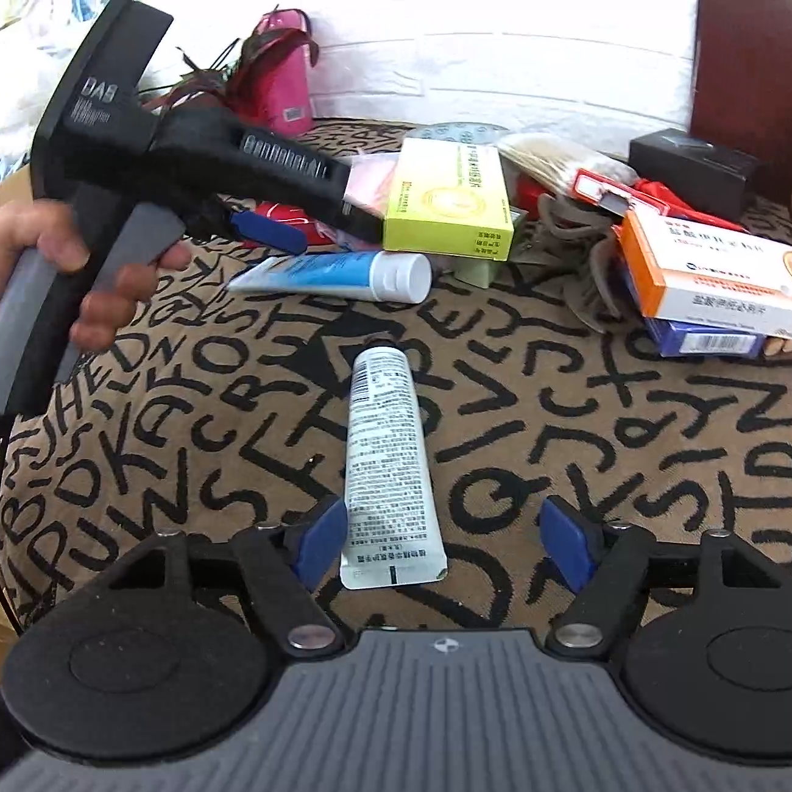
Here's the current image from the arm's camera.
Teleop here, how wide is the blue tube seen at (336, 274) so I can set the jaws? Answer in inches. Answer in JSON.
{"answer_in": 1.0}
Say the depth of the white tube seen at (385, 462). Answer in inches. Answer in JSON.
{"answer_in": 6.6}
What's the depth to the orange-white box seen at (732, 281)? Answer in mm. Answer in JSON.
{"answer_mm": 167}
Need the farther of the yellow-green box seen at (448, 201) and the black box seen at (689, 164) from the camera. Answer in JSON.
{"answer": "black box"}
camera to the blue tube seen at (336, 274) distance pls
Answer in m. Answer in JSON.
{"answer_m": 0.243}
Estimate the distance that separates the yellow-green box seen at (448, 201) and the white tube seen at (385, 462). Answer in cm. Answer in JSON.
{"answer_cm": 14.5}
